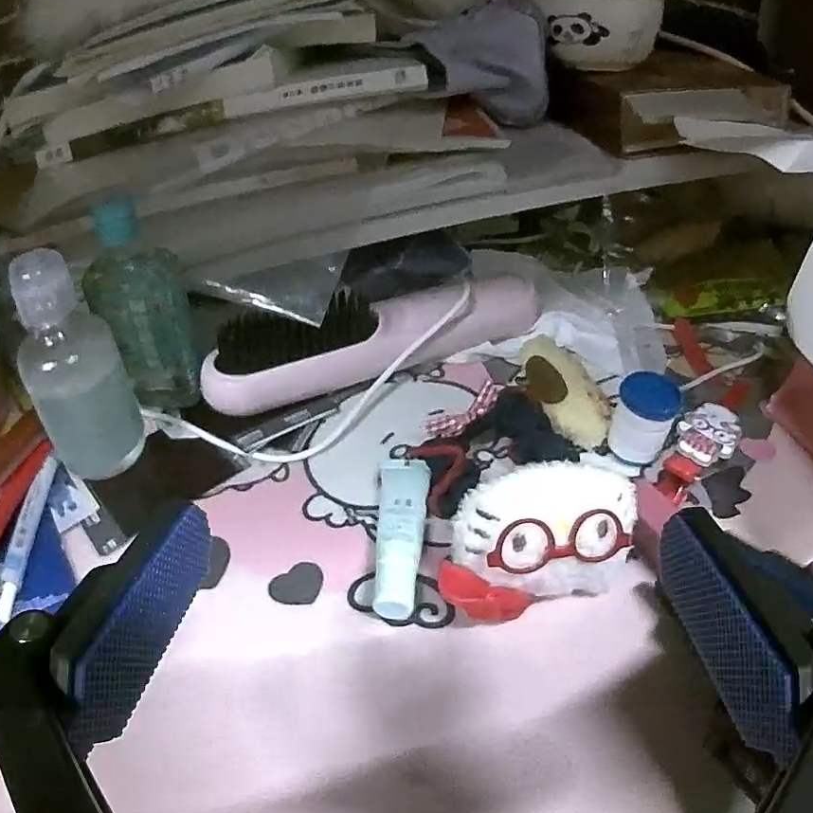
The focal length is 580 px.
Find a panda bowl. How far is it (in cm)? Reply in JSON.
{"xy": [594, 24], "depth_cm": 34.1}
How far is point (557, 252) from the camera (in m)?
0.413
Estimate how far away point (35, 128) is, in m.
0.306
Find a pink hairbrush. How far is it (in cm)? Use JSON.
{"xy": [267, 362], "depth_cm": 27.6}
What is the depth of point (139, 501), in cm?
23.5
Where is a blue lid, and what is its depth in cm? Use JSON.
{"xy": [652, 396], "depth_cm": 25.4}
